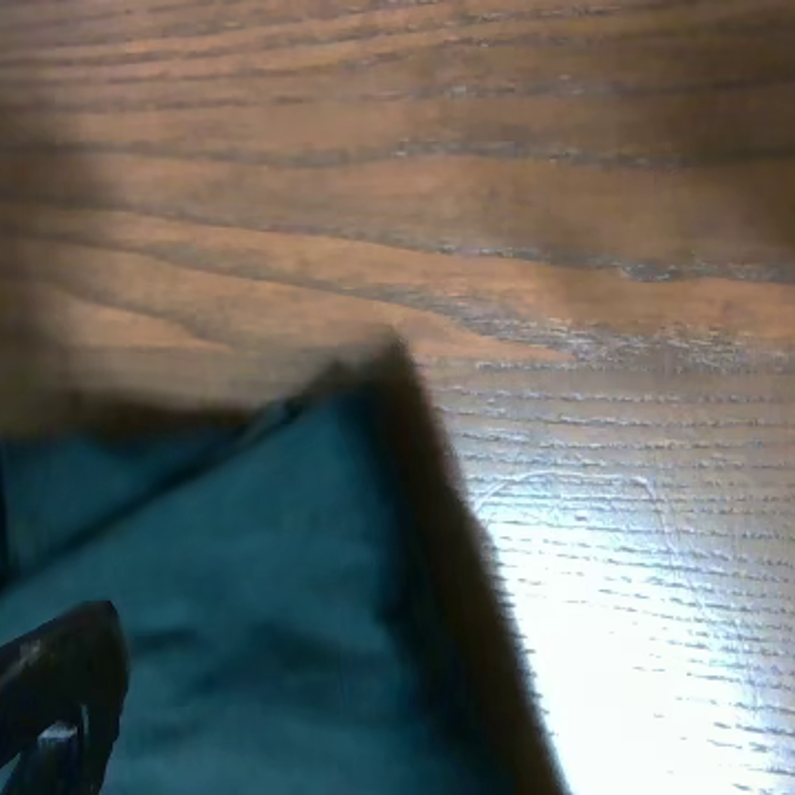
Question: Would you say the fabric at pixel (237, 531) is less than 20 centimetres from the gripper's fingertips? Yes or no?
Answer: Yes

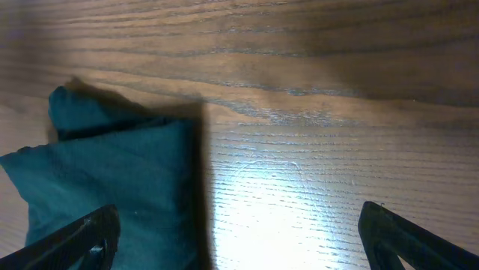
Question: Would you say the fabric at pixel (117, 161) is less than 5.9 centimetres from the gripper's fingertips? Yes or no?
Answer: No

